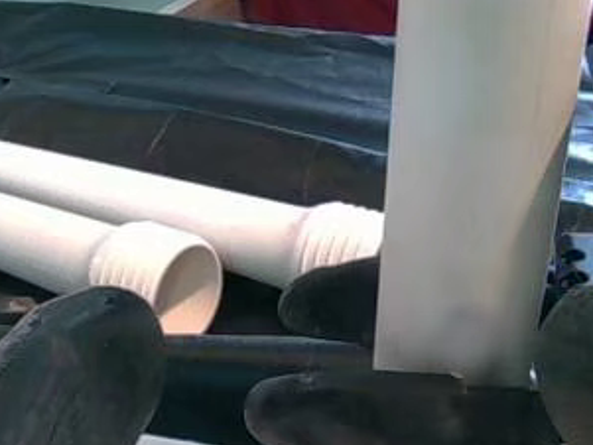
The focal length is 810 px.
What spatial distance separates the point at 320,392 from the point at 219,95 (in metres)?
0.44

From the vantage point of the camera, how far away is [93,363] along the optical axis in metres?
0.08

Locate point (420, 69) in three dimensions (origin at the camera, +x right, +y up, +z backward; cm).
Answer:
(2.2, 2.6, -13.9)

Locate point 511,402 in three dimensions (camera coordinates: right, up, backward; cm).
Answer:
(4.0, -3.4, -14.8)

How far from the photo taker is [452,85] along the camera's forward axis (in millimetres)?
136

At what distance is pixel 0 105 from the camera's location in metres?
0.57

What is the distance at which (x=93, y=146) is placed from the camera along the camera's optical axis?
1.665 feet

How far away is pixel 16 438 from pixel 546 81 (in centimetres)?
10.4

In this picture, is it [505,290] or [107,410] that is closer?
[107,410]

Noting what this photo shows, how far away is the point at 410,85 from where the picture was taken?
14.2 centimetres

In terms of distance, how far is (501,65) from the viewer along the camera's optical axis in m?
0.13

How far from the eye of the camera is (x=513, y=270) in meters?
0.14

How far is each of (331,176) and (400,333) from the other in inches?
11.54

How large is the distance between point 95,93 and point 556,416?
1.717ft

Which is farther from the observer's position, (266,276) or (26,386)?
(266,276)

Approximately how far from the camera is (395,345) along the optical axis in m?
0.16

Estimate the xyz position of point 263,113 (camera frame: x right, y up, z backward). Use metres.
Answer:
(-0.022, 0.073, -0.540)

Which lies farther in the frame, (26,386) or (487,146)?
(487,146)

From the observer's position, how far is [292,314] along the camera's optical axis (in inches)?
7.88

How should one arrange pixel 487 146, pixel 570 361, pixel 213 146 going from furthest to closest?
pixel 213 146
pixel 487 146
pixel 570 361

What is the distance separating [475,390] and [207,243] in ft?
0.57

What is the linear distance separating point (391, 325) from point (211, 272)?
159 millimetres

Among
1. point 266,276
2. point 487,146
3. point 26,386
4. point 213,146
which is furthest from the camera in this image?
point 213,146
